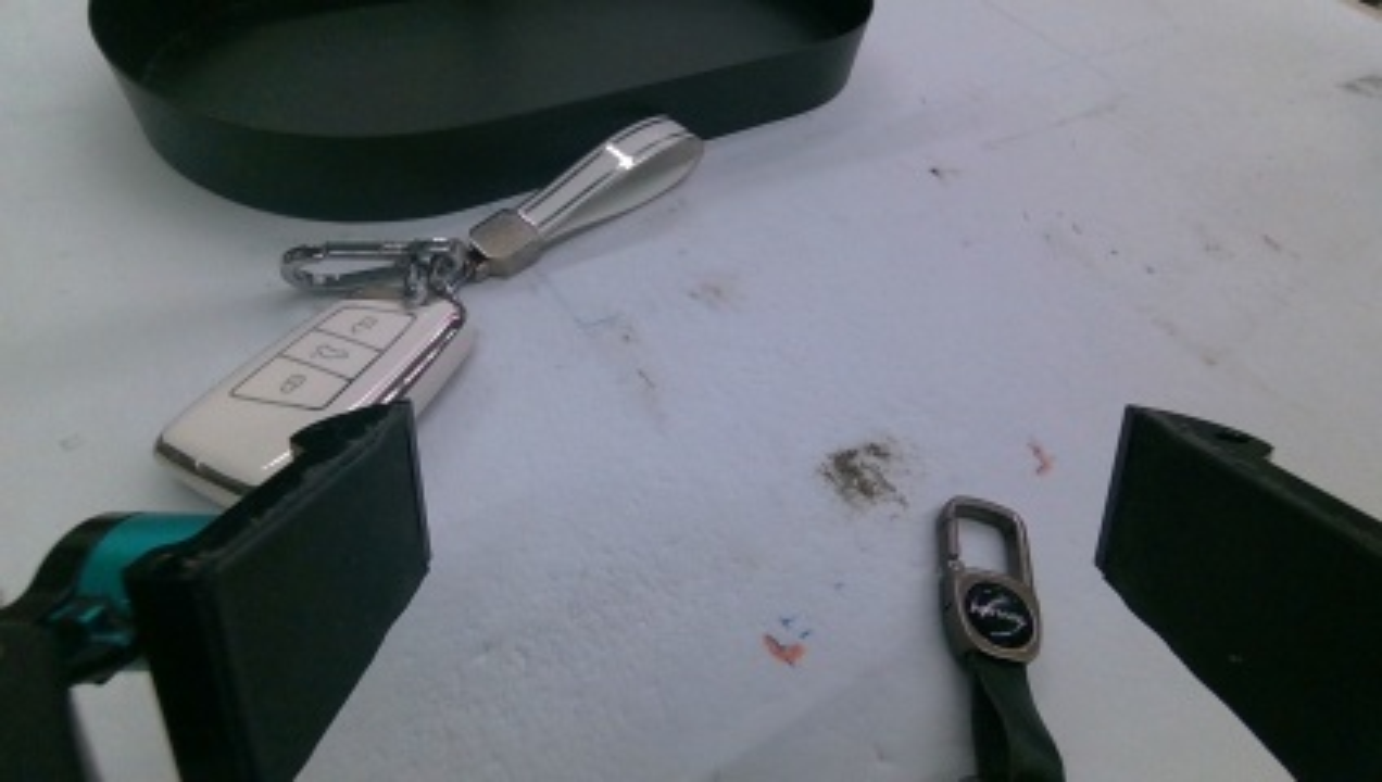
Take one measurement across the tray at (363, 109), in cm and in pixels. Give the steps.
Physical size ≈ 22.5 cm
Edge pixels: (135, 110), (796, 110)
Size in the image = 796 - 135 = 661 px
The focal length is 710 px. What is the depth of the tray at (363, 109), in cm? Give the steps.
Distance from the camera = focal length * physical size / size in the image = 710 * 22.5 / 661 = 24.2 cm
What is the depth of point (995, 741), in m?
0.143
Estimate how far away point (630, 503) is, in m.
0.172
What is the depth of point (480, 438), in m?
0.177
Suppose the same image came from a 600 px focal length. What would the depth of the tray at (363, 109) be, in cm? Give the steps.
Distance from the camera = focal length * physical size / size in the image = 600 * 22.5 / 661 = 20.4 cm
